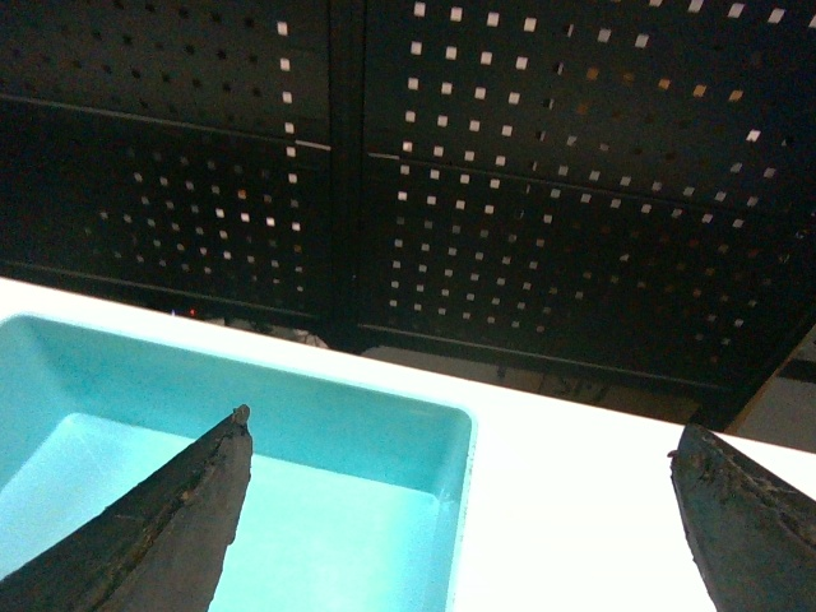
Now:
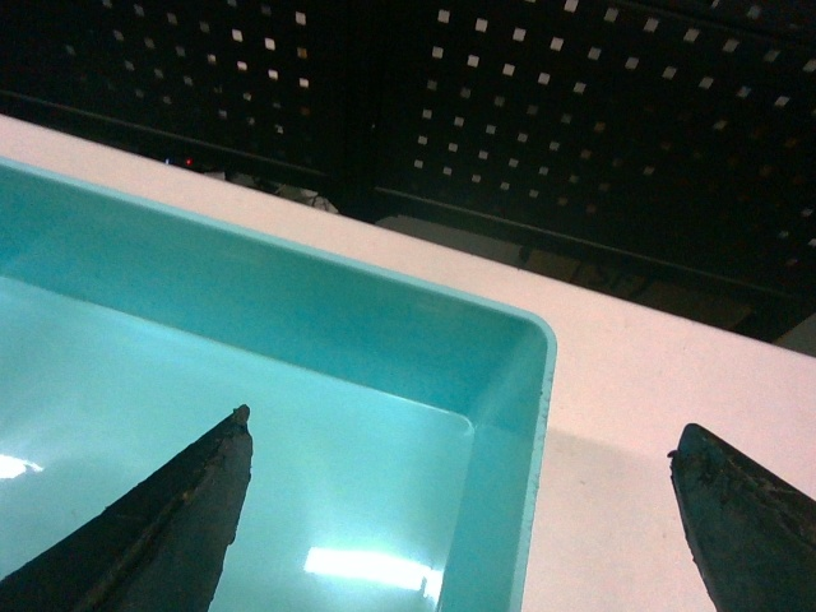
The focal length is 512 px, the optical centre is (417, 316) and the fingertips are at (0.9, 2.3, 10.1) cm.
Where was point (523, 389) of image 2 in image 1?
[461, 461]
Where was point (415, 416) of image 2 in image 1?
[393, 497]
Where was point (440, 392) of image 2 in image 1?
[409, 475]
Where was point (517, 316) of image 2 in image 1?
[450, 408]
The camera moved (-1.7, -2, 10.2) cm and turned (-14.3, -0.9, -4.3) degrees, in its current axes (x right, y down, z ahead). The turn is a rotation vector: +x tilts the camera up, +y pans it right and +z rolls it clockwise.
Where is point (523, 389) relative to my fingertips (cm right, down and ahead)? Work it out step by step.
Match in image 1: (461, 461)
Lens distortion: small
Corrected for the turn = (461, 461) rotated by (14.3, 0.9, 4.3) degrees = (461, 333)
Parallax in x = 461 - 523 = -62 px
Pixels from centre = 461 - 417 = 44 px
Depth = (focal length × move right - pixels from centre × move ahead) / parallax = (512 × (-1.7) - 44 × 10.2) / (-62) = (-870.4 - 448.8) / (-62) = -1319.2 / (-62) = 21.3 cm
Right of the camera = (x - centre x) × depth / focal length = (523 - 417) × 21.3 / 512 = 4.4 cm
Down from the camera = (y - centre y) × depth / focal length = (389 - 316) × 21.3 / 512 = 3.0 cm
Offset = (right, down, depth) - fingertips = (4.4, 3.0, 21.3) - (0.9, 2.3, 10.1) = (3.5, 0.7, 11.2) cm
Between the fingers? no
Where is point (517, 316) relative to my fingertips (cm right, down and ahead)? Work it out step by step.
Match in image 1: (450, 408)
Lens distortion: small
Corrected for the turn = (450, 408) rotated by (14.3, 0.9, 4.3) degrees = (455, 282)
Parallax in x = 455 - 517 = -62 px
Pixels from centre = 455 - 417 = 38 px
Depth = (focal length × move right - pixels from centre × move ahead) / parallax = (512 × (-1.7) - 38 × 10.2) / (-62) = (-870.4 - 387.6) / (-62) = -1258 / (-62) = 20.3 cm
Right of the camera = (x - centre x) × depth / focal length = (517 - 417) × 20.3 / 512 = 4.0 cm
Down from the camera = (y - centre y) × depth / focal length = (316 - 316) × 20.3 / 512 = 0.0 cm
Offset = (right, down, depth) - fingertips = (4.0, 0.0, 20.3) - (0.9, 2.3, 10.1) = (3.1, -2.3, 10.2) cm
Between the fingers? no
